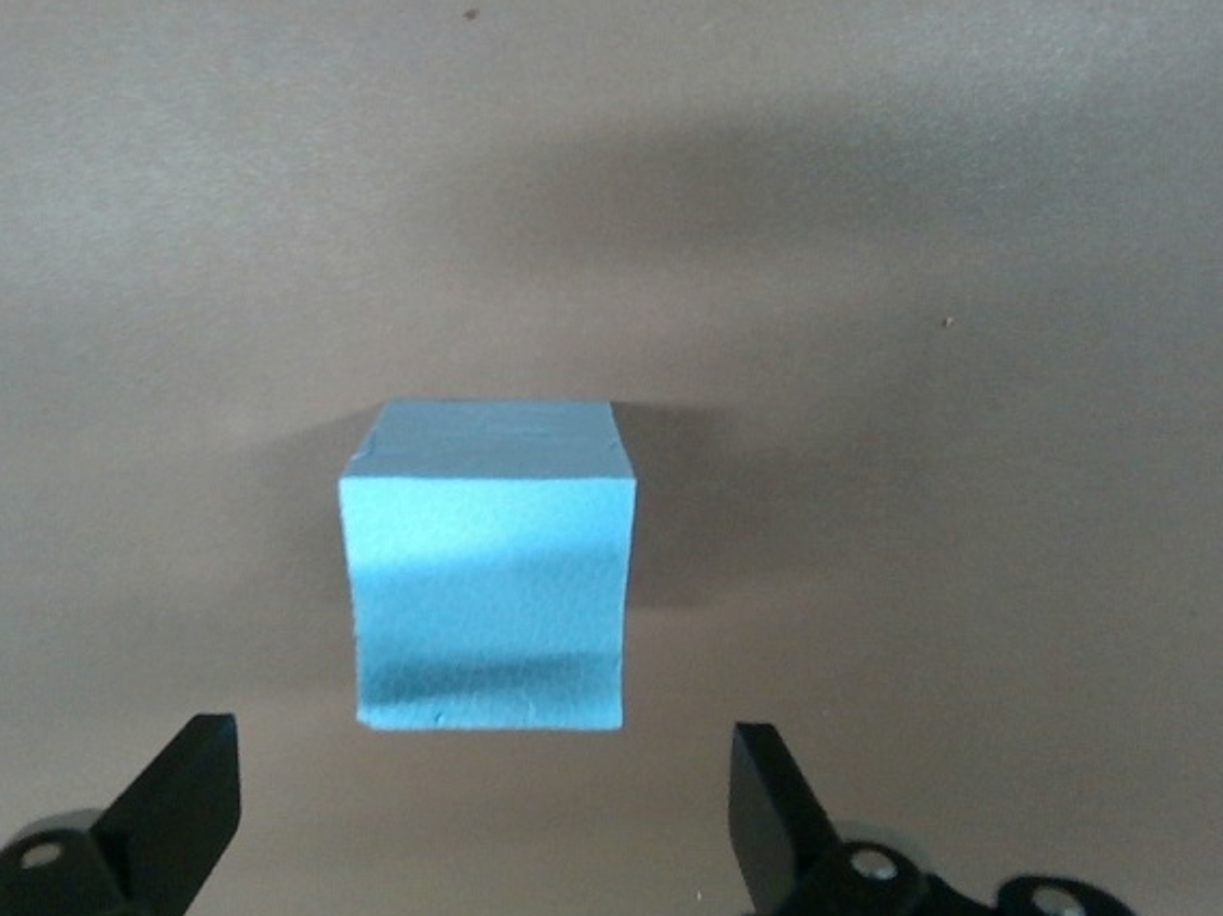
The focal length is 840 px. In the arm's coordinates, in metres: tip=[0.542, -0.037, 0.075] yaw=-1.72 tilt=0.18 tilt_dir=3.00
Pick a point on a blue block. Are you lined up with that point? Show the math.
Blue block: at (485, 510)
Where the gripper would land: (490, 715)
Offset right in the image: about 0.001 m
Offset up in the image: about 0.049 m
Image right, in the arm's axes = (cos(yaw), sin(yaw)) = (cos(-1.72), sin(-1.72)) = (-0.149, -0.989)
Image up, in the arm's axes = (-sin(yaw), cos(yaw)) = (0.989, -0.149)
Move = offset right * image right + offset up * image up = 0.001 * (-0.149, -0.989) + 0.049 * (0.989, -0.149) = (0.048, -0.008) m
New position = tip + move = (0.542, -0.037) + (0.048, -0.008) = (0.590, -0.045) m
Distance to move = sqrt(0.048^2 + (-0.008)^2) = 0.049 m
Lined up (within 0.02 m)? 0.049 >= 0.02, so no
